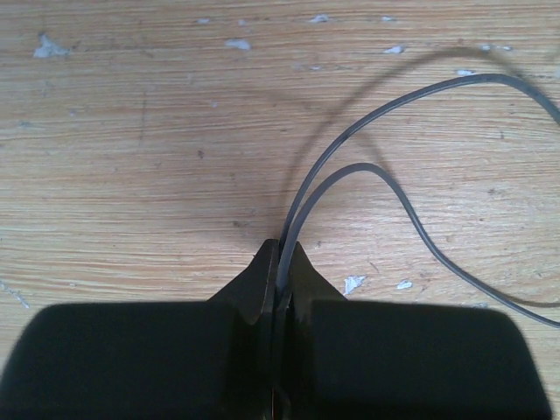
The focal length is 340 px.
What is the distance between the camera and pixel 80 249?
161 millimetres

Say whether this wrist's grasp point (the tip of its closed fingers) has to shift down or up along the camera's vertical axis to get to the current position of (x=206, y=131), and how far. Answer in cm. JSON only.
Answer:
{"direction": "up", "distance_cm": 4.8}

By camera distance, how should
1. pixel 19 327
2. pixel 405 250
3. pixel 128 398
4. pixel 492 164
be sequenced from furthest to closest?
pixel 19 327 > pixel 405 250 > pixel 492 164 > pixel 128 398

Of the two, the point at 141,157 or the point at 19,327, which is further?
the point at 19,327

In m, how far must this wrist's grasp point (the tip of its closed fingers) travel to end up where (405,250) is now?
0.061

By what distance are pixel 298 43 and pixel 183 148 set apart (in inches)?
2.28

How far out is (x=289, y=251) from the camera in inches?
4.92

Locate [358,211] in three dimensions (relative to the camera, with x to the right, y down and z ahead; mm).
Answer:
(32, 0, 143)

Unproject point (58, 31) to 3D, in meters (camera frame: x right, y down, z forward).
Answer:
(-0.076, -0.062, 0.116)

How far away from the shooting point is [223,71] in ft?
0.393

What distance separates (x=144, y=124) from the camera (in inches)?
5.13

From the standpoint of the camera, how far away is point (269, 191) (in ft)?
0.461

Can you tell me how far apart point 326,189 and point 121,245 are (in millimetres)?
98

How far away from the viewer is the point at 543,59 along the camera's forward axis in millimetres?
112

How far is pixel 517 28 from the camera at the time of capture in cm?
10.9

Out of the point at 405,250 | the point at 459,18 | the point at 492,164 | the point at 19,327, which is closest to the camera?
the point at 459,18

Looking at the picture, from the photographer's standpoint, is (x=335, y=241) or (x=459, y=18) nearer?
(x=459, y=18)

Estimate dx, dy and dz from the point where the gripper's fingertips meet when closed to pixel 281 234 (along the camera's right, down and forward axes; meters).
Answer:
(0.007, -0.008, 0.001)

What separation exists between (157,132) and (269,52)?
5.2 centimetres

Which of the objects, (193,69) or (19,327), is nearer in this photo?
(193,69)

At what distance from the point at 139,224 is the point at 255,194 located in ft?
0.180

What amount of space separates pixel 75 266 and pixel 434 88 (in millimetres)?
175

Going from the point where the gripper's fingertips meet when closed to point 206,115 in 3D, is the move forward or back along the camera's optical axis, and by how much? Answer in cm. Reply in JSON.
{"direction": "back", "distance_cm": 2.2}

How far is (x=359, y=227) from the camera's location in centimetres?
14.6

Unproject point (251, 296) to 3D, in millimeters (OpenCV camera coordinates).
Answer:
(-7, 21, 85)

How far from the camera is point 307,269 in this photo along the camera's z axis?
105 mm

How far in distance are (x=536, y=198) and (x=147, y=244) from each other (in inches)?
6.55
